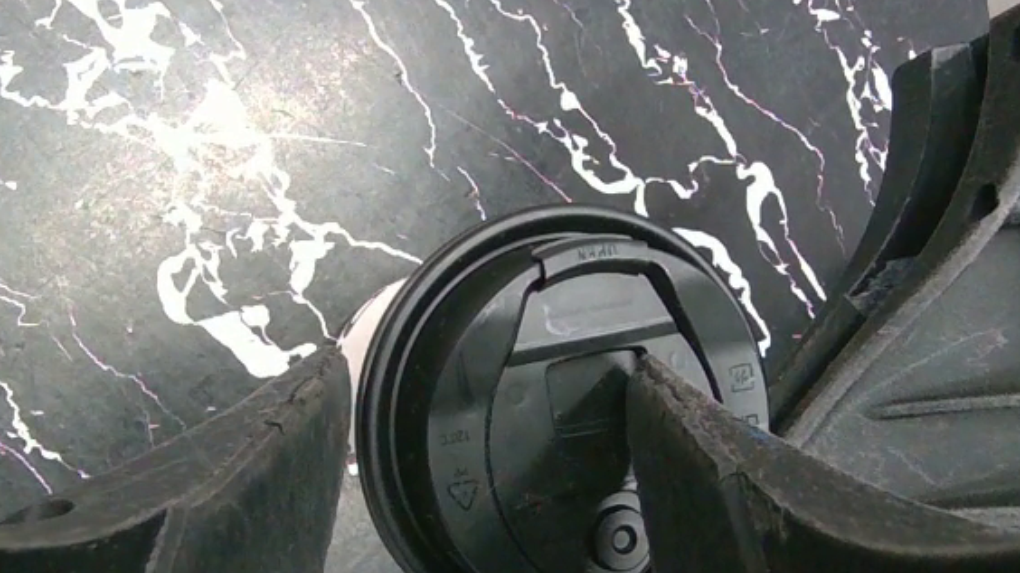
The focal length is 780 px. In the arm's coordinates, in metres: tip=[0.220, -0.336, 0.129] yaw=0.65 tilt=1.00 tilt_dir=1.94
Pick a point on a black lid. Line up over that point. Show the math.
Black lid: at (566, 291)
Spot straight below the gripper: (485, 369)
Offset right in the image ≈ 0.011 m
Offset up in the image ≈ 0.015 m
Image right, in the arm's axes = (cos(yaw), sin(yaw)) = (cos(0.65), sin(0.65)) = (0.796, 0.605)
Image up, in the arm's axes = (-sin(yaw), cos(yaw)) = (-0.605, 0.796)
Move = offset right × image right + offset up × image up = 0.011 × (0.796, 0.605) + 0.015 × (-0.605, 0.796) = (0.000, 0.019) m
Goal = tip + move = (0.220, -0.336) + (0.000, 0.019) = (0.220, -0.317) m
Distance to move = √(0.000² + 0.019²) = 0.019 m
Lined up to begin with (within 0.02 m)? 0.019 < 0.02, so yes
